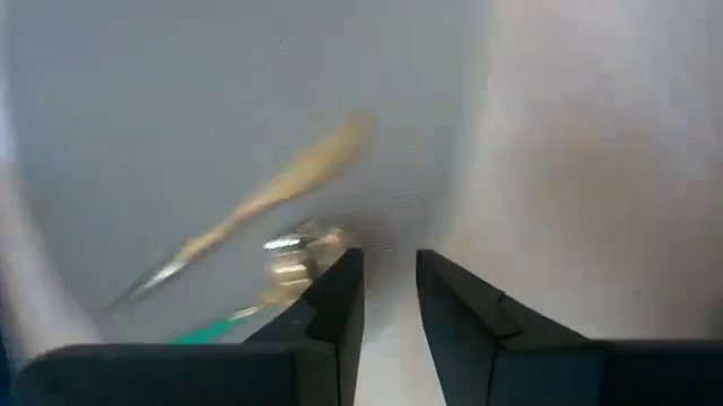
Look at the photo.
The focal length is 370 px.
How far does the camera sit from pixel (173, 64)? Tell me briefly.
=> Close to 7.2 inches.
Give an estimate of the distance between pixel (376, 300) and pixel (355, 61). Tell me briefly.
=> Approximately 3.7 inches.
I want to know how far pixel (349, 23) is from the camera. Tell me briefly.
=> Looks like 5.5 inches.
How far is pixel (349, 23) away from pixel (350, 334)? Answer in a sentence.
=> It's about 4.6 inches.
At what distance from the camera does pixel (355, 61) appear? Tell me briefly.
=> Estimated at 5.5 inches.
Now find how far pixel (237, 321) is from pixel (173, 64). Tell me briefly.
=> Approximately 5.2 inches.
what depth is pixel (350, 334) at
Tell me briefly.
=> Somewhere near 2.7 inches.
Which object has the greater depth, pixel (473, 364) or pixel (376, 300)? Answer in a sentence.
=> The farther one is pixel (376, 300).
